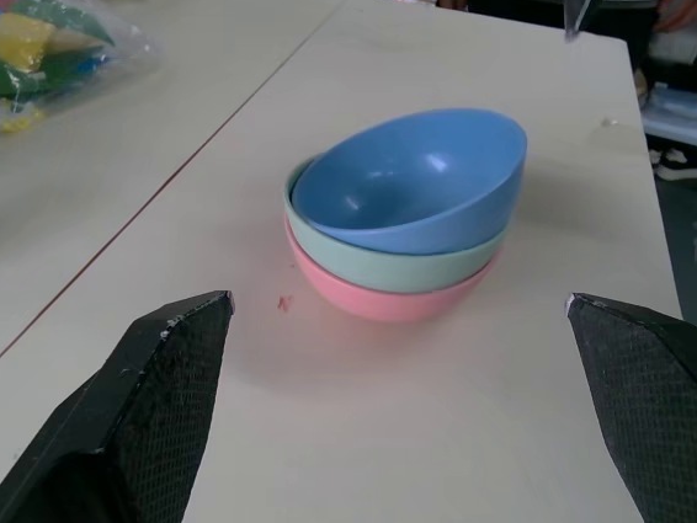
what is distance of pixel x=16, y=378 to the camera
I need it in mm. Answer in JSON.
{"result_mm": 251}
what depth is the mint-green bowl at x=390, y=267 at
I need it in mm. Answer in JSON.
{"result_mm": 232}
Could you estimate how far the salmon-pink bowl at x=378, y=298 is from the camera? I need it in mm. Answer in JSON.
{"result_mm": 247}
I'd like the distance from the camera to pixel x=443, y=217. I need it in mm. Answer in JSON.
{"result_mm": 219}
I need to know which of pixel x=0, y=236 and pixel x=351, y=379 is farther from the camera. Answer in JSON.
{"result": "pixel x=0, y=236"}
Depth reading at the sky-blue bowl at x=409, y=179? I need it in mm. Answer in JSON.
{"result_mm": 326}
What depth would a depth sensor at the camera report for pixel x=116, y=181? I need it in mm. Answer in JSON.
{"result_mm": 371}
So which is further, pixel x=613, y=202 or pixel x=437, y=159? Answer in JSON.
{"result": "pixel x=613, y=202"}
